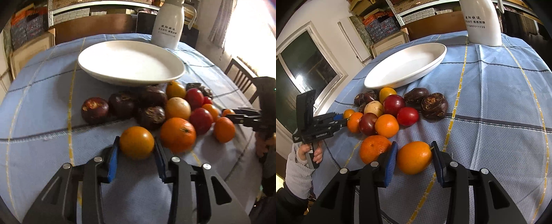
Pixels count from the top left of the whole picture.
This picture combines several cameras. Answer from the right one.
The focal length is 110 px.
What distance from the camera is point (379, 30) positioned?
1074 millimetres

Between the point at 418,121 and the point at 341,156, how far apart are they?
18.5 cm

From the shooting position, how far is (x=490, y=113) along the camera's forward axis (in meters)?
0.12

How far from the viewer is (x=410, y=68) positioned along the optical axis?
273mm

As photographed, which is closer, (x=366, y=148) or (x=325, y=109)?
(x=366, y=148)

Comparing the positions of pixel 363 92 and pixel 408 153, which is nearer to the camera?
pixel 408 153

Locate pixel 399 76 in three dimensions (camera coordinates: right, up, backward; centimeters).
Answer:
(-3.9, 11.0, -26.6)

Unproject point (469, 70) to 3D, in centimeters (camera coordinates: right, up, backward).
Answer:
(11.6, 10.1, -19.0)

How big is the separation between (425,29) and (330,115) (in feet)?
3.94

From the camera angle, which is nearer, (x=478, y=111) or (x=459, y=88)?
(x=478, y=111)

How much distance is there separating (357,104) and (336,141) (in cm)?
12.3

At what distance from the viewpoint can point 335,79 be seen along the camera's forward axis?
1081 mm

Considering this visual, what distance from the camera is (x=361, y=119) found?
16.2cm

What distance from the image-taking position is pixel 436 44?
0.27m

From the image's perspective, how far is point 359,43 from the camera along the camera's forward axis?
3.633 ft

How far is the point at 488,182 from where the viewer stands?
5.0 cm

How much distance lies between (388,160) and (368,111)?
132mm
